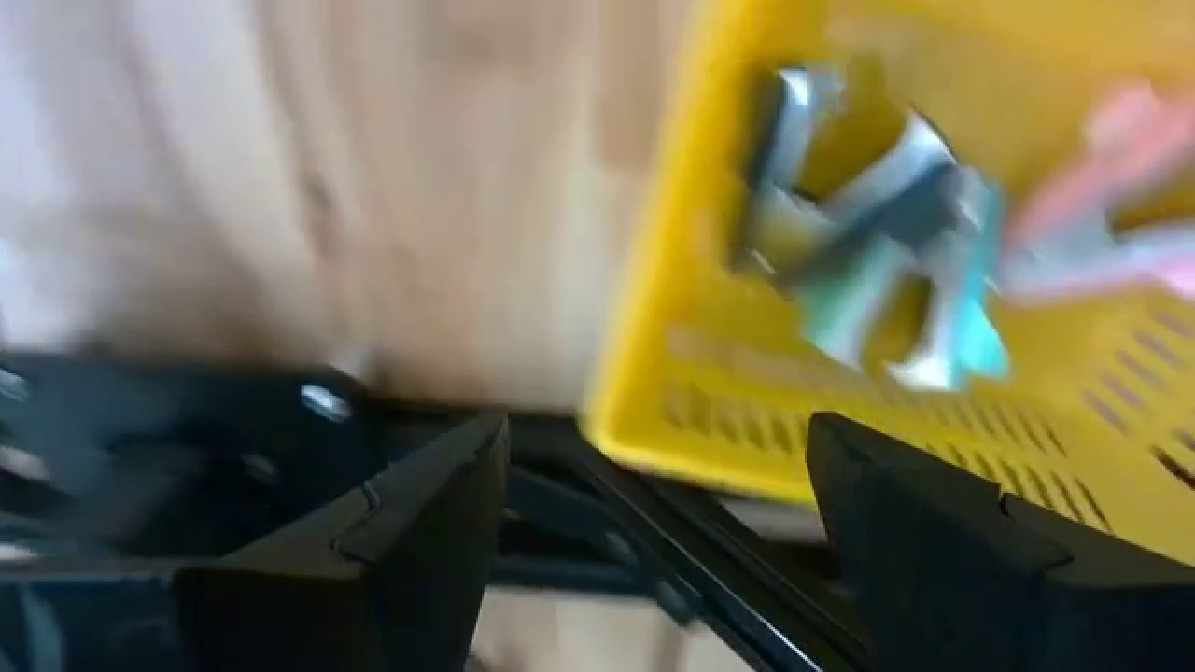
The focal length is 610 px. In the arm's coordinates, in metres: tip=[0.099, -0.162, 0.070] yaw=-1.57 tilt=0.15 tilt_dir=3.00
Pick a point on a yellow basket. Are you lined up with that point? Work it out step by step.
Yellow basket: at (1123, 419)
Spot straight below the gripper: (649, 357)
Offset right in the picture ≈ 0.136 m
Offset up in the picture ≈ -0.031 m
Picture right, in the arm's axes = (cos(yaw), sin(yaw)) = (cos(-1.57), sin(-1.57)) = (0.001, -1.000)
Picture up, in the arm's axes = (-sin(yaw), cos(yaw)) = (1.000, 0.001)
Move = offset right × picture right + offset up × picture up = 0.136 × (0.001, -1.000) + (-0.031) × (1.000, 0.001) = (-0.031, -0.136) m
New position = tip + move = (0.099, -0.162) + (-0.031, -0.136) = (0.068, -0.298) m
Length of the move = √((-0.031)² + (-0.136)²) = 0.139 m
Lined up (within 0.02 m)? 0.139 ≥ 0.02, so no
